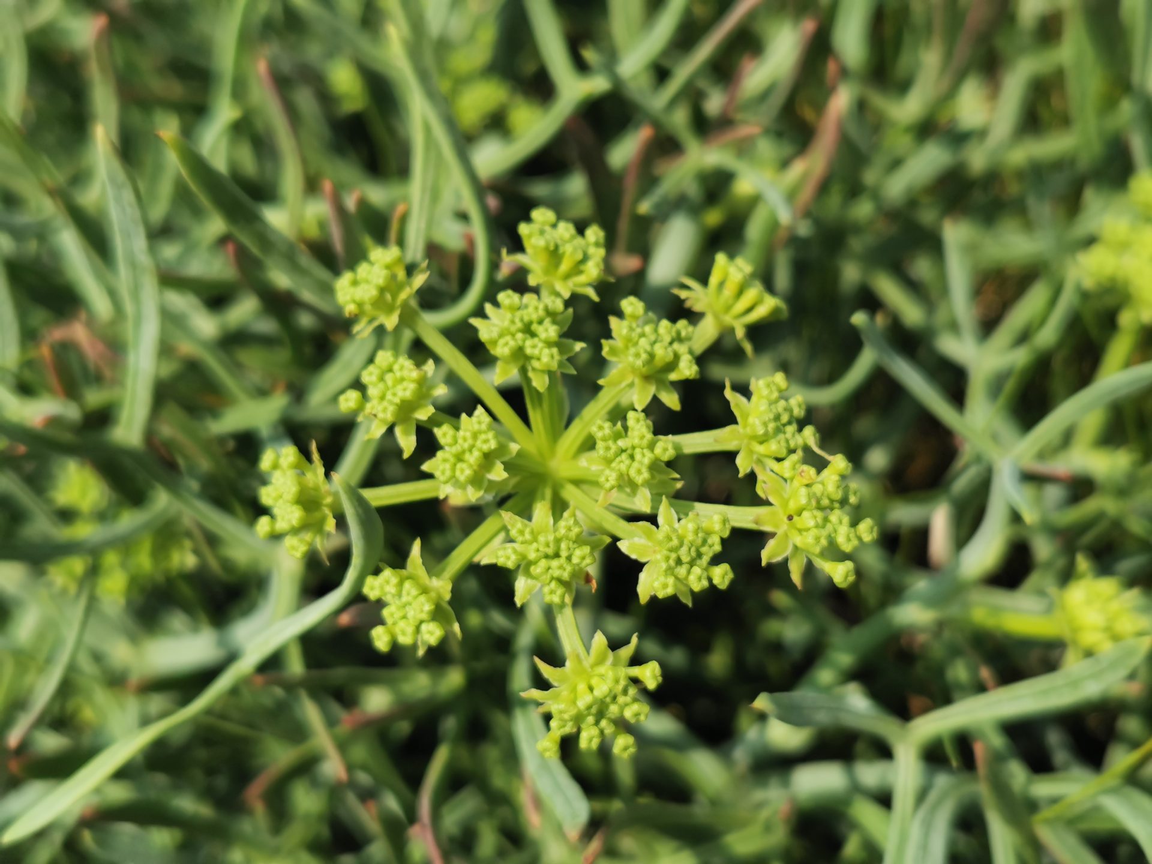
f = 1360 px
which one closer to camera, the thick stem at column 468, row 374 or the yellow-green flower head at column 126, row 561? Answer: thick stem
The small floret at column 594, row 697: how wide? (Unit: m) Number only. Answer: 0.011
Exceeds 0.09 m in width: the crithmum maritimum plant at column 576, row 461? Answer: No.
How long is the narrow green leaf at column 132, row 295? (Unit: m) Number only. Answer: 0.030
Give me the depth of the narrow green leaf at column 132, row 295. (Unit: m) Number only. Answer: 0.126
